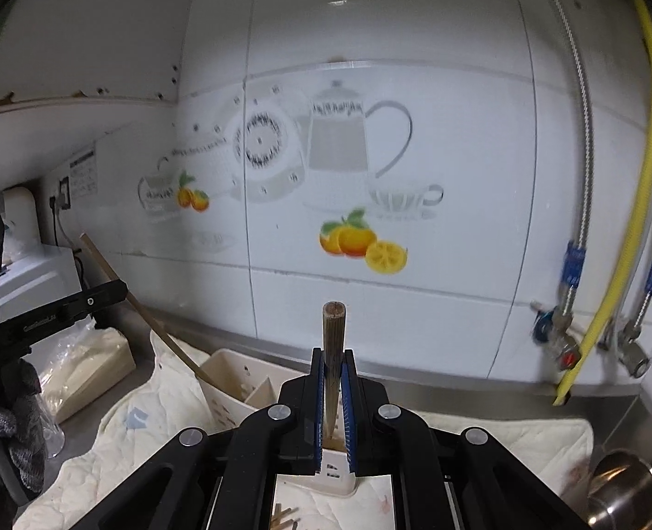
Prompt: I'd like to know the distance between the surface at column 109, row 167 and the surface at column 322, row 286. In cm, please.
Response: 47.8 centimeters.

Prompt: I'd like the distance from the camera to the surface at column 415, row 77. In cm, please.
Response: 23.5 centimeters.

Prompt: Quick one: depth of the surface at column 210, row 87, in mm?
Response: 304 millimeters.

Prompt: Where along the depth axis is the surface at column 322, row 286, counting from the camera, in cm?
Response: 34.2 centimeters.

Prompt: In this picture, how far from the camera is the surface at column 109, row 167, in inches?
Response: 16.2 inches.

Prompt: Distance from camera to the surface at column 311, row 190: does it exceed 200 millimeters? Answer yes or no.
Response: Yes.

